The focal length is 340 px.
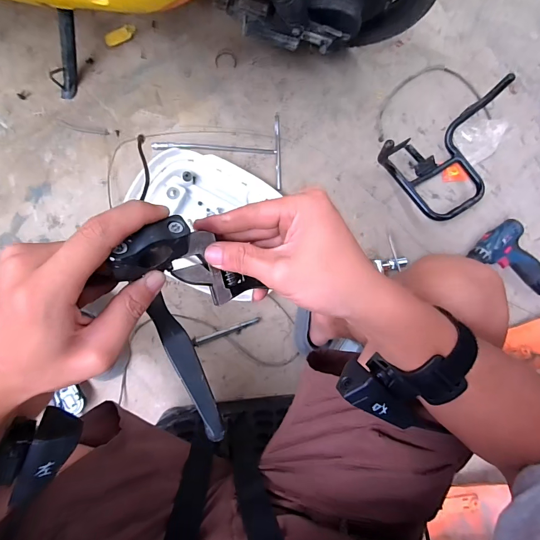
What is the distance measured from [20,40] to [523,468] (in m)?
1.08

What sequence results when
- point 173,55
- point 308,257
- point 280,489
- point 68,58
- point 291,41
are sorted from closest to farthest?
point 308,257 → point 280,489 → point 291,41 → point 68,58 → point 173,55

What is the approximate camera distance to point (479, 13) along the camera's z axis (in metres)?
0.87

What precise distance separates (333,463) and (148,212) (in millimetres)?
306

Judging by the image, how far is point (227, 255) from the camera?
0.24 m

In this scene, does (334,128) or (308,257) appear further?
(334,128)

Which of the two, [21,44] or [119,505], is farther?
[21,44]

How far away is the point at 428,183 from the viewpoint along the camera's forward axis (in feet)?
2.66

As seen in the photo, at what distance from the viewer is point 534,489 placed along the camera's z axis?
0.24 metres

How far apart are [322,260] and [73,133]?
741 mm

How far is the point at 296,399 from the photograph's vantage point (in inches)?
17.32

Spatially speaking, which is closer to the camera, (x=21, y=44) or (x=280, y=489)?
(x=280, y=489)

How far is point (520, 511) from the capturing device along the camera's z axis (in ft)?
0.78

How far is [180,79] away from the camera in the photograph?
766 millimetres

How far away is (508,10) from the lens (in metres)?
0.88

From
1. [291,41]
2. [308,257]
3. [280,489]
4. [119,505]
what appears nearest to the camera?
[308,257]

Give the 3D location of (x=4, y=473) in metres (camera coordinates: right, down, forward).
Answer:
(-0.183, 0.140, 0.231)

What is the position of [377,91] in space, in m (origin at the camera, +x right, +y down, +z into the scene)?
(0.261, -0.436, 0.820)

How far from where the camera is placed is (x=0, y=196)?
0.68 metres

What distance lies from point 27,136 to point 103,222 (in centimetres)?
72.6

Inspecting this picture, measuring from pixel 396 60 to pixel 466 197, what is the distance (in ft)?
1.24

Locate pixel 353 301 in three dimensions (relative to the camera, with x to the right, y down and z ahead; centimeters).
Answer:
(5.4, 2.0, 21.6)

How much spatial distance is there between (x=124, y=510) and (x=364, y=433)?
248mm
